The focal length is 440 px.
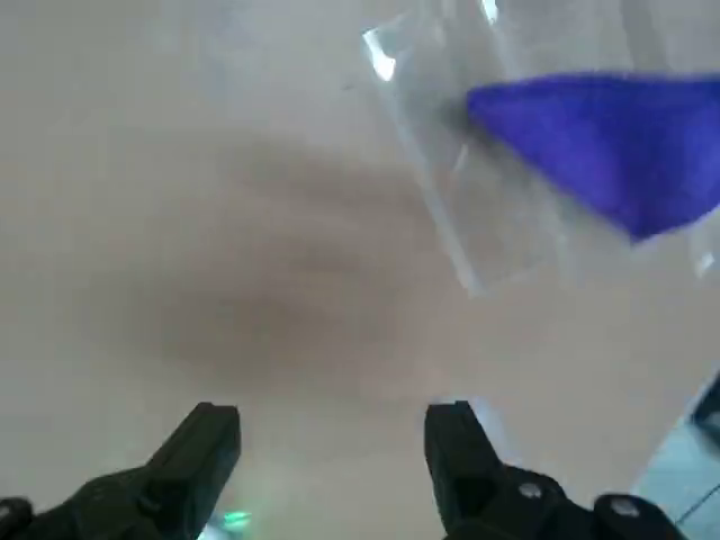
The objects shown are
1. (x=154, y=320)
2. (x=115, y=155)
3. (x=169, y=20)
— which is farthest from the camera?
(x=154, y=320)

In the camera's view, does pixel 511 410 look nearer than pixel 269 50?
No

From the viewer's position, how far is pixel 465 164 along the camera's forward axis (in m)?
0.458

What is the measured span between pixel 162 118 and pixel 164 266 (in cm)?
15.4

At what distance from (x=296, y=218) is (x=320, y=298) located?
0.097m

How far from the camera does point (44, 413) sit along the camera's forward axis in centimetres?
53.4

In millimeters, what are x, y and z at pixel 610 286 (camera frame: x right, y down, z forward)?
(299, 14, 524)

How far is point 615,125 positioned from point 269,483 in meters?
0.585

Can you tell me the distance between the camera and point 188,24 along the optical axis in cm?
39.3

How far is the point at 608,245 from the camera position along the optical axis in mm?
504

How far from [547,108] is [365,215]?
203mm

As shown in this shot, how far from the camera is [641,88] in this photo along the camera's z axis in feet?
1.062

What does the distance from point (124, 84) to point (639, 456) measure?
2.641ft

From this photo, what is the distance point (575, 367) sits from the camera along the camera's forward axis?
0.566 m

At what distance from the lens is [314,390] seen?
549mm

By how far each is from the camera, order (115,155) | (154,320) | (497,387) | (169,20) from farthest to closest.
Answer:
1. (497,387)
2. (154,320)
3. (115,155)
4. (169,20)

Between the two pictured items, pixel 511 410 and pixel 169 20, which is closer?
pixel 169 20

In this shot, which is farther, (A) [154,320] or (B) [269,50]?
(A) [154,320]

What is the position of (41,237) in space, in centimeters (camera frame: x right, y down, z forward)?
(-33.9, -3.9, 45.4)

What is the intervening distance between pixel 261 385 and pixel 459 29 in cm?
44.9

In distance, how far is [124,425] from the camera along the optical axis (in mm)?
549

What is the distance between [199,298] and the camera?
0.492 m

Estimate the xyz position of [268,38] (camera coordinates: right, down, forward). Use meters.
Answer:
(-0.089, -0.220, 0.402)
